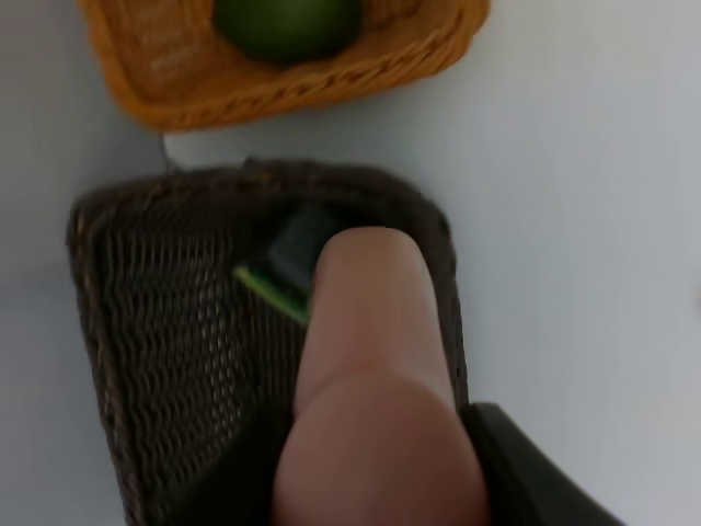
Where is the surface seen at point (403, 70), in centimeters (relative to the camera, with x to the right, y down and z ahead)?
(1.9, -7.9, 26.8)

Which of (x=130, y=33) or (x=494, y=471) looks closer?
(x=494, y=471)

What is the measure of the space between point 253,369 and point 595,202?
224 millimetres

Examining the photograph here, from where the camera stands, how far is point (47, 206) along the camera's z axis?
33.3 cm

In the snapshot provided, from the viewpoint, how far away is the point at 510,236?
0.34 metres

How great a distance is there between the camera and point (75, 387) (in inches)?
14.71

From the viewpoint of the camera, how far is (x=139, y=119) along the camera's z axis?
0.32 metres

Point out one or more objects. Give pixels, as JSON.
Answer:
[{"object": "pink bottle", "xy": [367, 363]}]

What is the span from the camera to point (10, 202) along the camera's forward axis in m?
0.32

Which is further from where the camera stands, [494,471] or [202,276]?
[202,276]

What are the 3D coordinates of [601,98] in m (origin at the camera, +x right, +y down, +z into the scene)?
(0.111, -0.077, 0.304)

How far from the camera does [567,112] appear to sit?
1.021 feet

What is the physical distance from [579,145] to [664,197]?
0.04 meters

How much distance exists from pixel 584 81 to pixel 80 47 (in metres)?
0.26

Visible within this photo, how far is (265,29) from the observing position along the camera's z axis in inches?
11.54

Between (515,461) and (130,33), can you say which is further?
(130,33)

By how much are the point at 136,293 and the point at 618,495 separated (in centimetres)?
27.6

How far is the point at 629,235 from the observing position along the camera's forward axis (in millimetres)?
314
